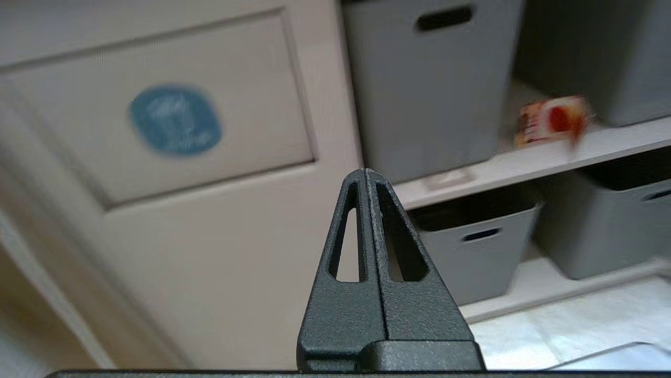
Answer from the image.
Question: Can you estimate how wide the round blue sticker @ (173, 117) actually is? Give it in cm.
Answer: 9.3 cm

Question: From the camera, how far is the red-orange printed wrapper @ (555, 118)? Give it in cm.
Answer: 61.4 cm

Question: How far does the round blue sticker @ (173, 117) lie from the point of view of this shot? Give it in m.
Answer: 0.408 m

